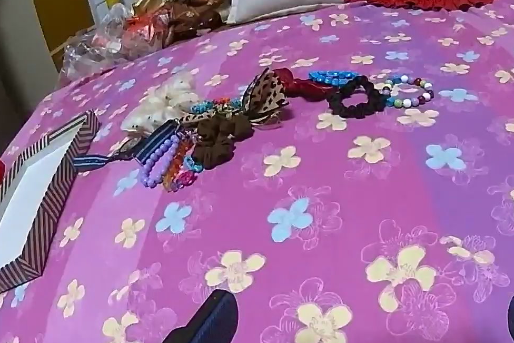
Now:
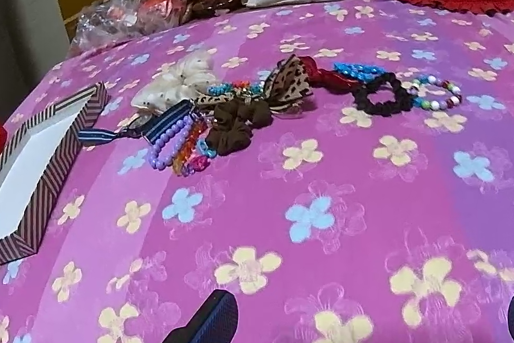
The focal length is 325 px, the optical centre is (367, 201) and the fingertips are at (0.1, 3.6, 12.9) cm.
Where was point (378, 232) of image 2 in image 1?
[355, 227]
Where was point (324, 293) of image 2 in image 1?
[305, 287]
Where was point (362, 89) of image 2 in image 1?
[336, 94]
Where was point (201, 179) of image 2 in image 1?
[189, 193]
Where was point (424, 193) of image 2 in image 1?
[397, 187]
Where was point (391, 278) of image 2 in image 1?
[367, 268]
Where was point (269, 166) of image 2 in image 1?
[252, 175]
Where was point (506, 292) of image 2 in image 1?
[481, 275]
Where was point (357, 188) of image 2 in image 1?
[334, 188]
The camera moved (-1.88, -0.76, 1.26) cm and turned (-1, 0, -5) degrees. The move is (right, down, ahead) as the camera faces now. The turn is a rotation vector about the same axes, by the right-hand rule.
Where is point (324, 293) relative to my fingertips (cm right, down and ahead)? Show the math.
Same point in image 1: (305, 287)
Lens distortion: small
Corrected for the turn = (305, 287) rotated by (1, 0, 5) degrees = (298, 275)
Disparity in x = 298 - 324 = -26 px
Pixels from centre = 298 - 367 = -69 px
Depth = (focal length · move right - pixels from centre · move ahead) / disparity = (325 · (-1.88) - (-69) · 1.26) / (-26) = (-611 - (-86.94)) / (-26) = -524.06 / (-26) = 20.2 cm
Right of the camera ≈ -2.8 cm
Down from the camera ≈ 5.9 cm
Offset = (right, down, depth) - fingertips = (-2.8, 5.9, 20.2) - (0.1, 3.6, 12.9) = (-2.9, 2.3, 7.3) cm
Would closing now pinch that exact spot? no
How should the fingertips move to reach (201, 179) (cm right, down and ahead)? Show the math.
Same point in image 1: (189, 193)
Lens distortion: too large to triangulate
Depth by eye ≈ 26.4 cm
Right of the camera ≈ -15.0 cm
Down from the camera ≈ -2.0 cm
Offset = (right, down, depth) - fingertips = (-15.0, -2.0, 26.4) - (0.1, 3.6, 12.9) = (-15.1, -5.6, 13.5) cm
Would closing now pinch that exact spot? no
